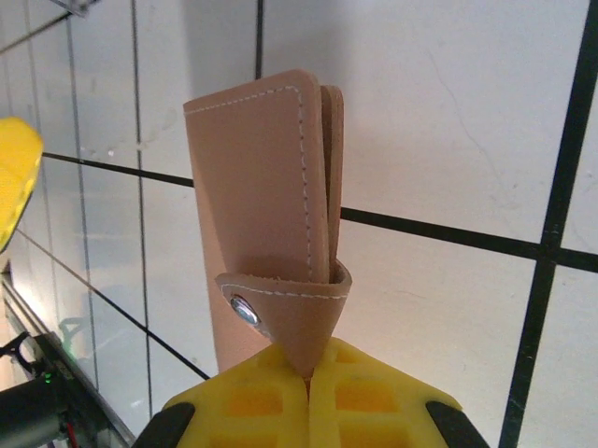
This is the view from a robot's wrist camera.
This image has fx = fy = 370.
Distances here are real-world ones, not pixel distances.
Measure pixel (x=503, y=112) to pixel (x=64, y=226), straight line.
About 34.8 cm
What's the depth to pixel (x=263, y=305)?
About 7.7 cm
how far between pixel (x=49, y=102) and pixel (x=263, y=305)
About 32.6 cm
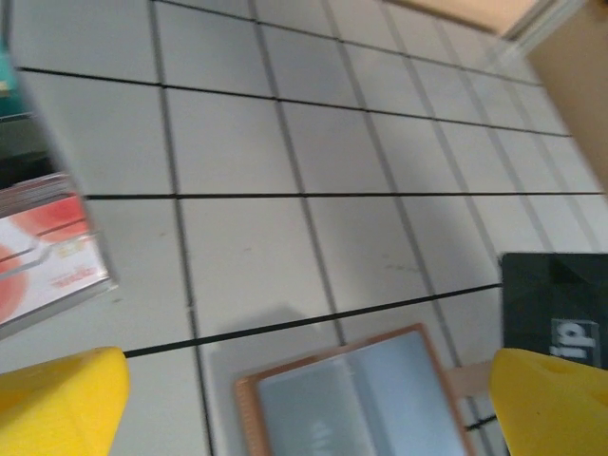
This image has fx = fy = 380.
Measure pixel (x=446, y=316) to pixel (x=350, y=408), straight line.
About 12.5 cm
What's the depth to pixel (x=446, y=316)?
About 31.6 cm
how far between pixel (x=265, y=121) and pixel (x=398, y=313)
About 19.4 cm
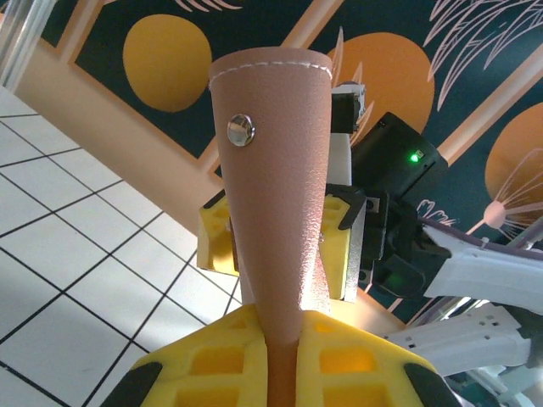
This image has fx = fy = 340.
Measure pixel (x=417, y=97) to pixel (x=55, y=230), straight line.
About 63.3 cm
What's the depth to pixel (x=211, y=19)?
About 61.4 cm
how far between pixel (x=269, y=57) and pixel (x=173, y=203)
About 68.9 cm
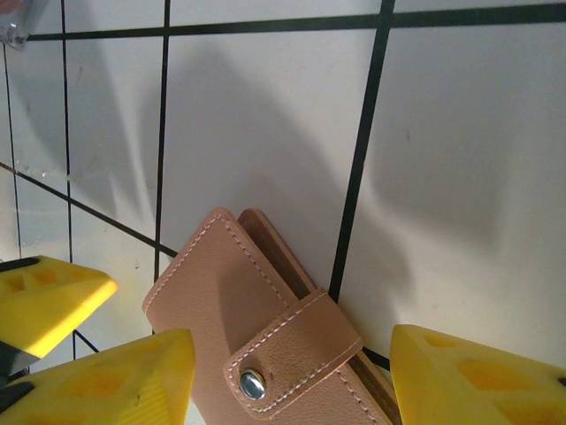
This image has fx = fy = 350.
Measure pixel (x=464, y=356) to pixel (x=515, y=114), straight line.
About 5.6 cm
What's the depth to pixel (x=240, y=397)?
About 11.0 cm
how far between pixel (x=368, y=400) and pixel (x=32, y=129)
About 28.2 cm
